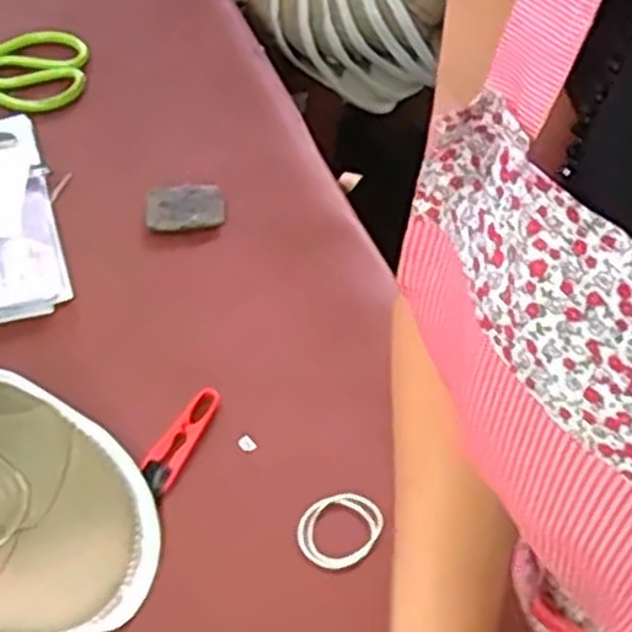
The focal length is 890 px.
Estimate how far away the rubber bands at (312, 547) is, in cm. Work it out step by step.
Endpoints: (295, 532), (383, 532)
Physical span ≈ 6.2 cm
Span in pixels = 383 - 295 = 88 px
Distance from the camera = focal length · physical span / span in pixels = 890 · 6.2 / 88 = 62.7 cm
